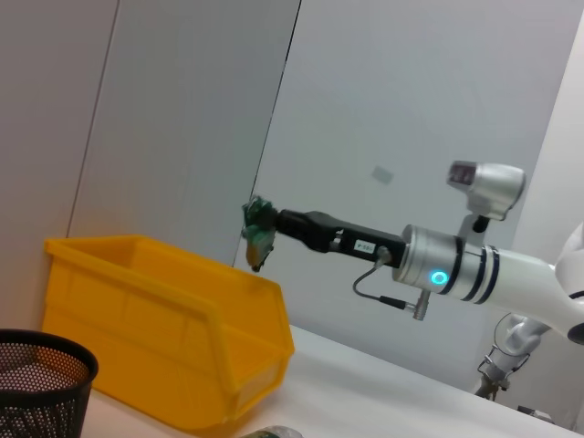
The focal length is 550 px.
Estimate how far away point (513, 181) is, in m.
0.53
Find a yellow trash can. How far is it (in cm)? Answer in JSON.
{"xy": [165, 319], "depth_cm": 46.6}
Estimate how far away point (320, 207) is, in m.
0.87
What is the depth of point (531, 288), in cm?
55.7
